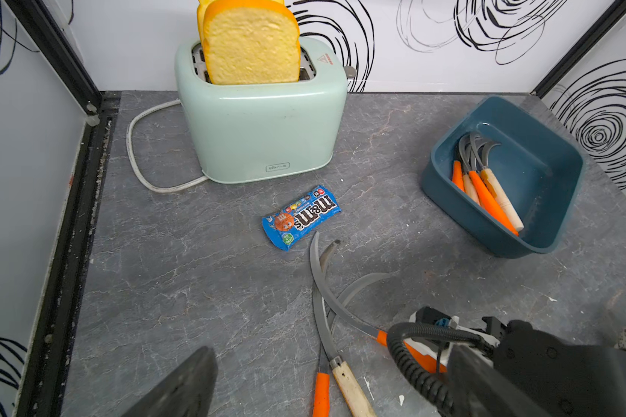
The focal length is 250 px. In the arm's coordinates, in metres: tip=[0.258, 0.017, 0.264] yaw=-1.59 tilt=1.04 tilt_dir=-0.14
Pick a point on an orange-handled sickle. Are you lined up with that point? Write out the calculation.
Orange-handled sickle: pixel (320, 401)
Spot straight below the gripper: (291, 371)
Gap right in the picture ~ 0.036 m
Gap up in the picture ~ -0.028 m
Picture right, in the arm's axes = (cos(yaw), sin(yaw)) = (cos(-1.59), sin(-1.59)) = (-0.019, -1.000)
Picture up, in the arm's axes = (-sin(yaw), cos(yaw)) = (1.000, -0.019)
Move = gap right * picture right + gap up * picture up = 0.036 * (-0.019, -1.000) + (-0.028) * (1.000, -0.019) = (-0.029, -0.035) m
Goal = tip + move = (0.258, 0.017) + (-0.029, -0.035) = (0.229, -0.018) m
Length of the move = sqrt((-0.029)**2 + (-0.035)**2) = 0.045 m
Lined up (within 0.02 m)? 0.045 >= 0.02, so no
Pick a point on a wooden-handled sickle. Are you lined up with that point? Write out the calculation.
Wooden-handled sickle: pixel (353, 393)
Spot straight below the gripper: (291, 371)
Gap right in the picture ~ 0.073 m
Gap up in the picture ~ -0.022 m
Picture right, in the arm's axes = (cos(yaw), sin(yaw)) = (cos(-1.59), sin(-1.59)) = (-0.019, -1.000)
Picture up, in the arm's axes = (-sin(yaw), cos(yaw)) = (1.000, -0.019)
Move = gap right * picture right + gap up * picture up = 0.073 * (-0.019, -1.000) + (-0.022) * (1.000, -0.019) = (-0.023, -0.073) m
Goal = tip + move = (0.258, 0.017) + (-0.023, -0.073) = (0.235, -0.056) m
Length of the move = sqrt((-0.023)**2 + (-0.073)**2) = 0.077 m
Lined up (within 0.02 m)? 0.077 >= 0.02, so no
